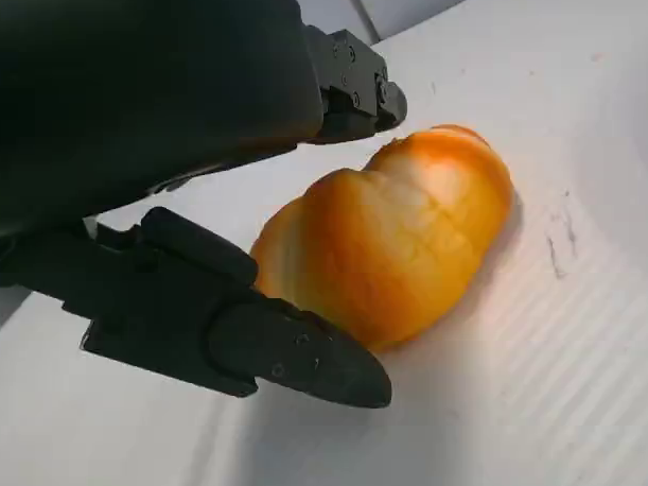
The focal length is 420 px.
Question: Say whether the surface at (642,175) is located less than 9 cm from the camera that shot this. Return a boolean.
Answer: False

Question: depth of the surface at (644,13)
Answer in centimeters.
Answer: Maybe 20.1 cm.

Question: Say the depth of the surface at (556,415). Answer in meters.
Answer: 0.107 m, roughly.

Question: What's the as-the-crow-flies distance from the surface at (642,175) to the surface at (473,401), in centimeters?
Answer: ~9.9 cm

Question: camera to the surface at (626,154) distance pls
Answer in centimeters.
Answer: Estimated at 15.2 cm.

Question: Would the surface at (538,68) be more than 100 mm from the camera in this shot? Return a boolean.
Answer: True

